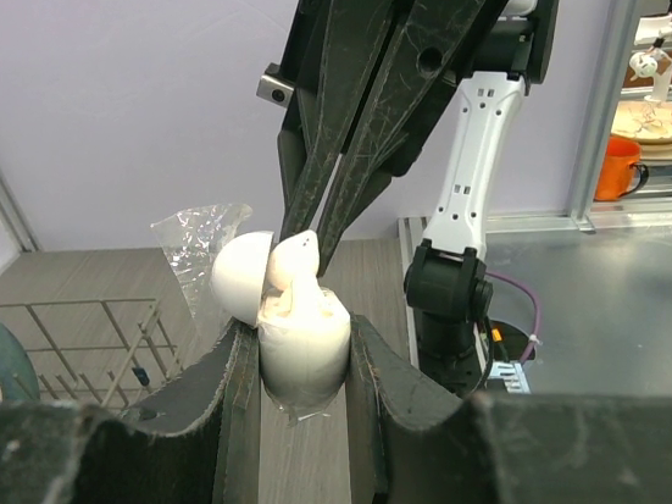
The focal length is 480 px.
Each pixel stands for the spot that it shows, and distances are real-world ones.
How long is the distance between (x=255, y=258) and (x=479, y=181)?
413mm

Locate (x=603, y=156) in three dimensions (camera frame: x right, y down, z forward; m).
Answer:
(0.408, -0.145, 0.748)

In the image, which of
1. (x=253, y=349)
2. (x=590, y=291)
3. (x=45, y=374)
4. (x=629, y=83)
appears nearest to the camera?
(x=253, y=349)

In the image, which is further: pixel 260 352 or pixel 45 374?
pixel 45 374

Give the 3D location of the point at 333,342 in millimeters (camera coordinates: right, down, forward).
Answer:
(-1, 22, 115)

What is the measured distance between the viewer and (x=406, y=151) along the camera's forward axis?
209mm

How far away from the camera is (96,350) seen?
0.637 m

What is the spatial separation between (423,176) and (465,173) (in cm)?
31.7

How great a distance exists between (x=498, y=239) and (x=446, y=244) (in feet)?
1.023

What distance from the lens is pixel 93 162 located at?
813mm

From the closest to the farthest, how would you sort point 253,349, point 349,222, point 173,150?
point 253,349 < point 349,222 < point 173,150

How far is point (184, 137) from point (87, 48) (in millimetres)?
188

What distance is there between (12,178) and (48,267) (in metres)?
0.180

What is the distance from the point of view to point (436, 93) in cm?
18.9

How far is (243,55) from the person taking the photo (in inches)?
27.67

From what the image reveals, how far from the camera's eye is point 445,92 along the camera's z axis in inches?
7.53

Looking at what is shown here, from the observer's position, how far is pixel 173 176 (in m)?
0.817

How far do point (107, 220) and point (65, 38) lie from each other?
0.314 meters

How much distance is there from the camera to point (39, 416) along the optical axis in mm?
32

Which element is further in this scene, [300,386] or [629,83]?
[629,83]

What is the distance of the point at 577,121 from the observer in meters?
0.736

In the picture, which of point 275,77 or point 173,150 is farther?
point 173,150

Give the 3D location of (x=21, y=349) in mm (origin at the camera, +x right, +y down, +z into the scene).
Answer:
(-338, 105, 492)
